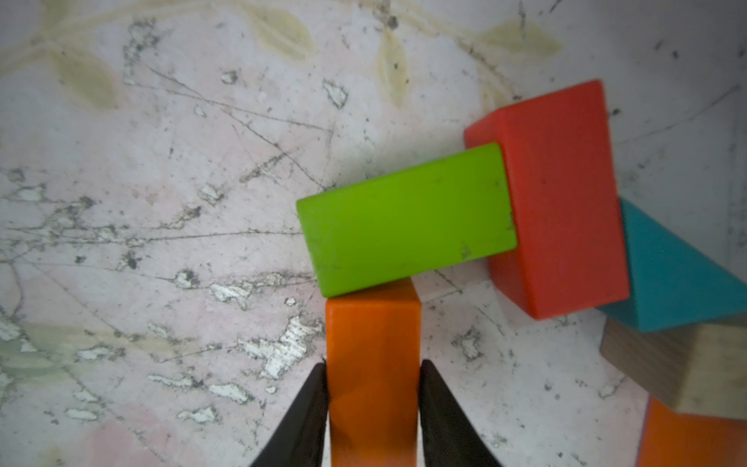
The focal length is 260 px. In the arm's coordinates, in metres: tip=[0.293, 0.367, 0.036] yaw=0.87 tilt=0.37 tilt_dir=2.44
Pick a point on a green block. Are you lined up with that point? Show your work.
Green block: at (403, 218)
Where the gripper would land: (371, 379)
Error right in the image ≈ 0.008 m
Error up in the image ≈ 0.055 m
Image right, in the arm's axes = (cos(yaw), sin(yaw)) = (cos(0.87), sin(0.87)) = (0.645, 0.764)
Image up, in the arm's axes = (-sin(yaw), cos(yaw)) = (-0.764, 0.645)
Move = error right × image right + error up × image up = 0.008 × (0.645, 0.764) + 0.055 × (-0.764, 0.645) = (-0.037, 0.042) m
Target = tip + move = (0.293, 0.367) + (-0.037, 0.042) = (0.256, 0.409) m
Length of the move = √((-0.037)² + 0.042²) = 0.056 m
Lined up (within 0.02 m)? 0.056 ≥ 0.02, so no
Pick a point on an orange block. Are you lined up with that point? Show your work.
Orange block: at (372, 331)
Where the gripper would land: (371, 379)
Error right in the image ≈ 0.000 m
Error up in the image ≈ 0.023 m
Image right, in the arm's axes = (cos(yaw), sin(yaw)) = (cos(0.87), sin(0.87)) = (0.645, 0.764)
Image up, in the arm's axes = (-sin(yaw), cos(yaw)) = (-0.764, 0.645)
Move = error right × image right + error up × image up = 0.000 × (0.645, 0.764) + 0.023 × (-0.764, 0.645) = (-0.018, 0.015) m
Target = tip + move = (0.293, 0.367) + (-0.018, 0.015) = (0.275, 0.382) m
Length of the move = √((-0.018)² + 0.015²) = 0.023 m
Lined up (within 0.02 m)? 0.023 ≥ 0.02, so no
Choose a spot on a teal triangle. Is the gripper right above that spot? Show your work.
Teal triangle: at (679, 278)
Where the gripper would land: (371, 379)
Error right in the image ≈ 0.088 m
Error up in the image ≈ 0.039 m
Image right, in the arm's axes = (cos(yaw), sin(yaw)) = (cos(0.87), sin(0.87)) = (0.645, 0.764)
Image up, in the arm's axes = (-sin(yaw), cos(yaw)) = (-0.764, 0.645)
Move = error right × image right + error up × image up = 0.088 × (0.645, 0.764) + 0.039 × (-0.764, 0.645) = (0.027, 0.092) m
Target = tip + move = (0.293, 0.367) + (0.027, 0.092) = (0.320, 0.459) m
Length of the move = √(0.027² + 0.092²) = 0.096 m
Lined up (within 0.02 m)? 0.096 ≥ 0.02, so no
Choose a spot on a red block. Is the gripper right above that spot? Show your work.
Red block: at (561, 194)
Where the gripper would land: (371, 379)
Error right in the image ≈ 0.052 m
Error up in the image ≈ 0.062 m
Image right, in the arm's axes = (cos(yaw), sin(yaw)) = (cos(0.87), sin(0.87)) = (0.645, 0.764)
Image up, in the arm's axes = (-sin(yaw), cos(yaw)) = (-0.764, 0.645)
Move = error right × image right + error up × image up = 0.052 × (0.645, 0.764) + 0.062 × (-0.764, 0.645) = (-0.014, 0.080) m
Target = tip + move = (0.293, 0.367) + (-0.014, 0.080) = (0.279, 0.447) m
Length of the move = √((-0.014)² + 0.080²) = 0.081 m
Lined up (within 0.02 m)? 0.081 ≥ 0.02, so no
